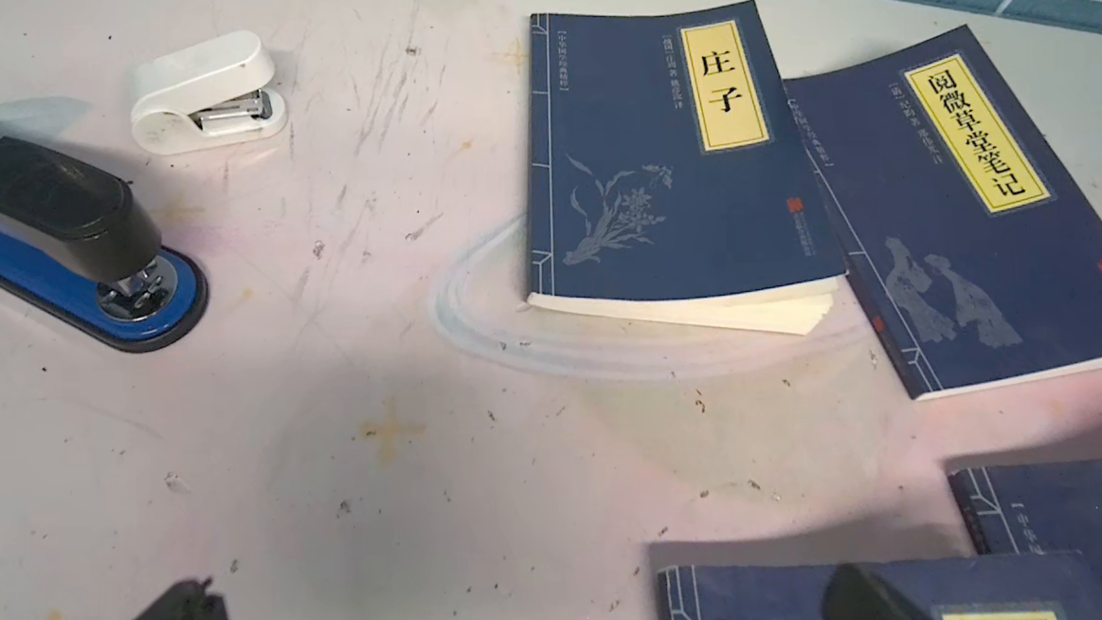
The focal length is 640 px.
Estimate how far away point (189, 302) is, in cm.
24.8
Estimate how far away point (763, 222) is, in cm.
27.9
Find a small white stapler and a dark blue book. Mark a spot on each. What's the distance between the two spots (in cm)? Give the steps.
Small white stapler: at (206, 102), depth ~ 28.3 cm
Dark blue book: at (995, 281), depth ~ 30.2 cm
Difference across the image ~ 37.2 cm
Depth difference = 30.2 - 28.3 = 1.9 cm
Total distance = sqrt(difference across the image**2 + depth difference**2) = sqrt(37.2**2 + 1.9**2) = 37.2 cm
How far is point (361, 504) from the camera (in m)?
0.22
